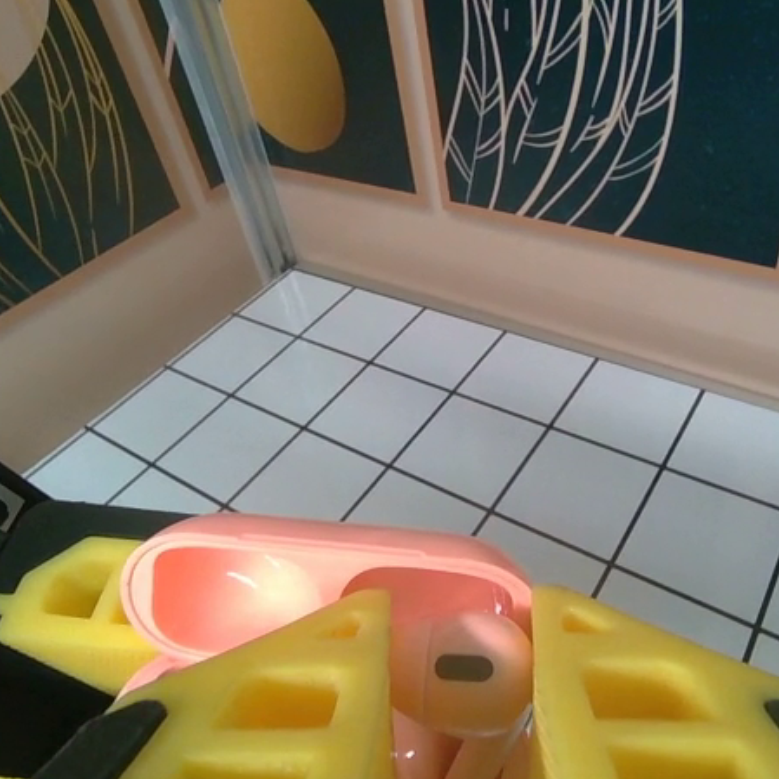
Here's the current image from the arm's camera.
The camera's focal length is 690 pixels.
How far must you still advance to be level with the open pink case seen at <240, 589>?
9 millimeters

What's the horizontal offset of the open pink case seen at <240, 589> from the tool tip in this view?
32 millimeters to the left

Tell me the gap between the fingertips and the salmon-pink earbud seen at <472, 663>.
9 millimeters

